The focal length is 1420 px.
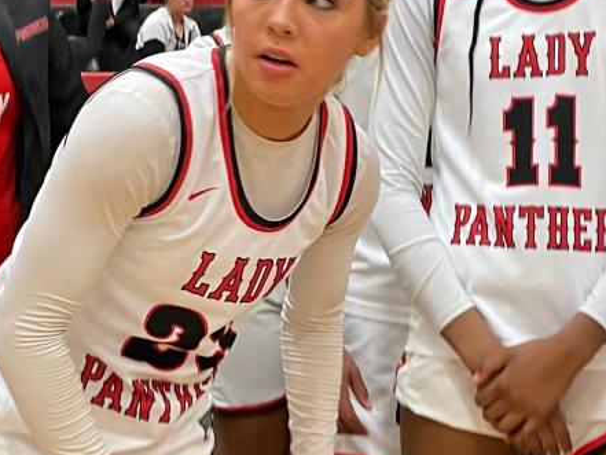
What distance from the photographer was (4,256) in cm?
256

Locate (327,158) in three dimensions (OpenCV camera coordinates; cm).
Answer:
(3, -10, 201)

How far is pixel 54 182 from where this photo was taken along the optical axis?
1.81 meters

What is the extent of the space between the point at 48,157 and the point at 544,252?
92 cm

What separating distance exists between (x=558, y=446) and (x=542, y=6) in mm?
716

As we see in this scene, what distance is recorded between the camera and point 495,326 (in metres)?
2.29

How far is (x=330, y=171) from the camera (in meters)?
2.01

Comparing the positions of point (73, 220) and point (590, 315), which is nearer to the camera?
point (73, 220)

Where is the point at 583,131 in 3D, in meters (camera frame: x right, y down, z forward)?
(0.45, -0.16, 2.31)

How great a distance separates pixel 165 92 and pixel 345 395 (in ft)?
3.16

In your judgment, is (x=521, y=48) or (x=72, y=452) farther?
(x=521, y=48)

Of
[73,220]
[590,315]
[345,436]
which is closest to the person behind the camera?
[73,220]

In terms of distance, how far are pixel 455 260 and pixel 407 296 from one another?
0.31m

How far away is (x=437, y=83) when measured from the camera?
2443 mm

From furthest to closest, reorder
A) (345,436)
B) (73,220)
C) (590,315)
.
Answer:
(345,436)
(590,315)
(73,220)

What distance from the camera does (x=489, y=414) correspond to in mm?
2233

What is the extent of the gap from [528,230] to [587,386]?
27cm

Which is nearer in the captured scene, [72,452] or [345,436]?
[72,452]

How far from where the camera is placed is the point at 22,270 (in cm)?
181

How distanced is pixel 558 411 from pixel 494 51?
60cm

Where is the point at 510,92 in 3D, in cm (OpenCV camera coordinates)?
(34, -22, 234)

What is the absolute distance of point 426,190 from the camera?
264cm

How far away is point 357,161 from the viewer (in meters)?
2.05
